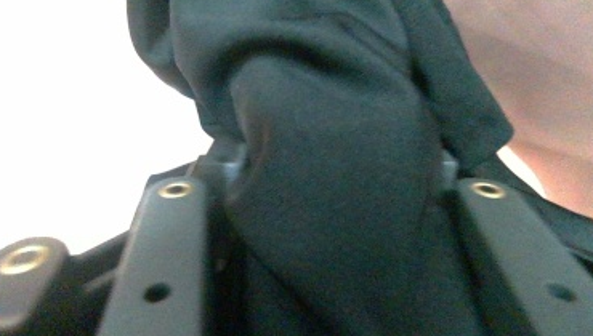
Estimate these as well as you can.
[request] Let me know the depth of the dark cloth at 327,120.
A) 0.036 metres
B) 0.166 metres
C) 0.077 metres
[reply] C)
[request] What is the direct line distance between pixel 270,255 and the dark cloth at 327,120?
A) 0.050 metres
B) 0.081 metres
C) 0.031 metres
[reply] C)
[request] What distance is pixel 436,218 from the camera at?
A) 0.139 metres
B) 0.077 metres
C) 0.251 metres
[reply] B)
